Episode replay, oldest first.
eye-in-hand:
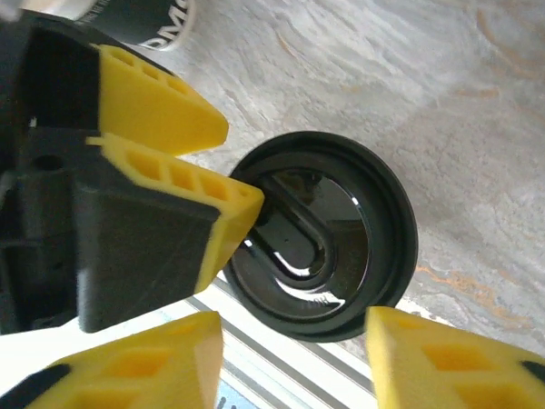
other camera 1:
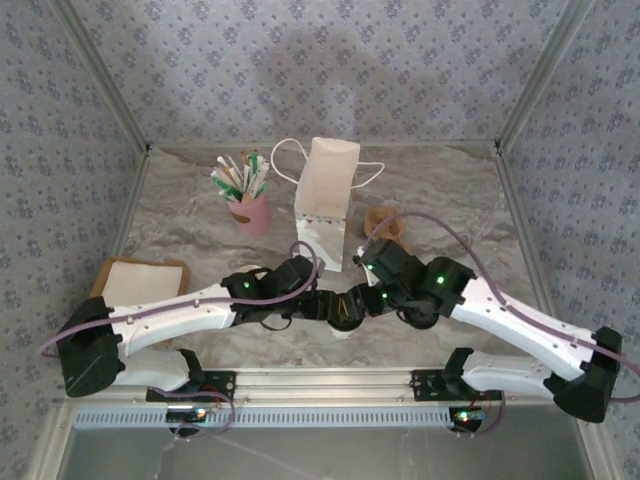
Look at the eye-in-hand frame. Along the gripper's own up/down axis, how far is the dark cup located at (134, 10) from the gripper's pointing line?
To bring the jaws onto the dark cup located at (134, 10) vertically in the wrist view, the gripper should travel 8.1 cm up.

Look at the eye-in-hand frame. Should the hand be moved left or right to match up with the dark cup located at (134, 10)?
To line up with the dark cup located at (134, 10), the gripper must shift left.

